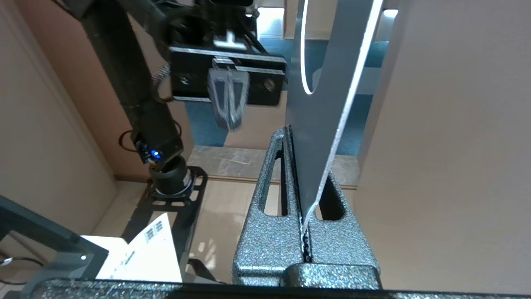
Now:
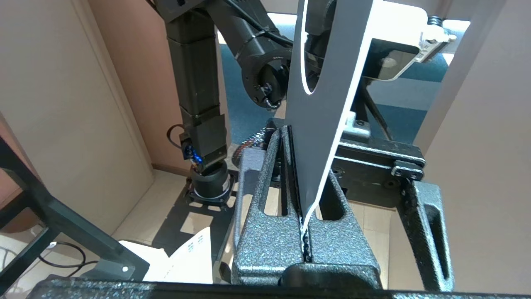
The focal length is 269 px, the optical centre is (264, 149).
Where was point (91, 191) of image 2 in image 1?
[48, 209]
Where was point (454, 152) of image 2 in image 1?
[394, 125]
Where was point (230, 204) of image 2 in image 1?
[193, 198]
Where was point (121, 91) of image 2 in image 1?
[71, 102]
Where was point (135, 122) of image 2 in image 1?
[89, 133]
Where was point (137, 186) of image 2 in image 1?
[100, 199]
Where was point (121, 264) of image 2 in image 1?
[79, 254]
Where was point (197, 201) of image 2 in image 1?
[160, 199]
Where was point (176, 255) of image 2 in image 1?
[136, 241]
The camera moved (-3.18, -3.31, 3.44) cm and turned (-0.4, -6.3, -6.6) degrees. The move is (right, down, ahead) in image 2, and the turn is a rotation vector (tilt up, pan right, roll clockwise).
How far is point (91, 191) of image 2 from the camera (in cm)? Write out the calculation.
In image 1: (48, 209)
Lens distortion: small
Without the rotation = (48, 209) rotated by (0.4, 6.3, 6.6) degrees = (88, 181)
Shift in y = 181 - 191 = -10 px
Pixels from centre = 181 - 149 = 32 px
Depth = (focal length * move down - pixels from centre * move ahead) / shift = (269 * (-3.31) - 32 * 3.44) / (-10) = (-890.39 - 110.08) / (-10) = -1000.47 / (-10) = 100.0 cm
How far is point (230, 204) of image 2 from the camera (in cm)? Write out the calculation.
In image 1: (193, 198)
Lens distortion: small
Without the rotation = (193, 198) rotated by (0.4, 6.3, 6.6) degrees = (219, 188)
Shift in y = 188 - 204 = -16 px
Pixels from centre = 188 - 149 = 39 px
Depth = (focal length * move down - pixels from centre * move ahead) / shift = (269 * (-3.31) - 39 * 3.44) / (-16) = (-890.39 - 134.16) / (-16) = -1024.55 / (-16) = 64.0 cm
